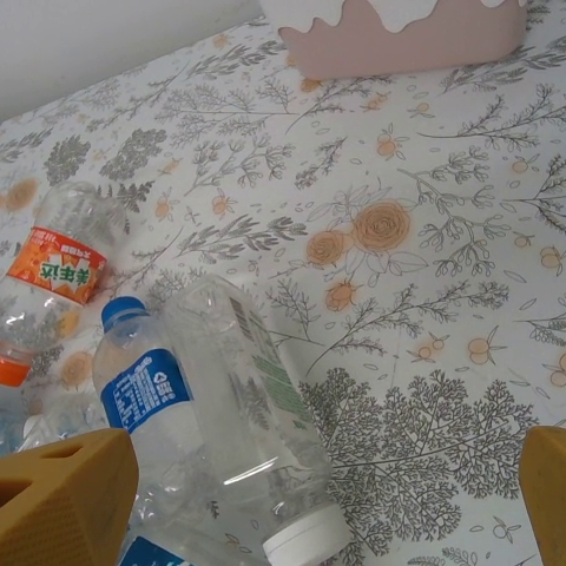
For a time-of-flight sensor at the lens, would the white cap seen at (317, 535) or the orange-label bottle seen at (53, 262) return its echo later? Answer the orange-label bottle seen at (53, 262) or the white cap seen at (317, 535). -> the orange-label bottle
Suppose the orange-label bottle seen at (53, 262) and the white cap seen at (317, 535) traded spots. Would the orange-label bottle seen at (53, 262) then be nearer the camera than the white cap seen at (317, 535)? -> yes
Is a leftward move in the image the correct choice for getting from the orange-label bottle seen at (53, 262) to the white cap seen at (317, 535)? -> no
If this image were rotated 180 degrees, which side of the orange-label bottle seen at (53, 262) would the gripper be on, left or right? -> left
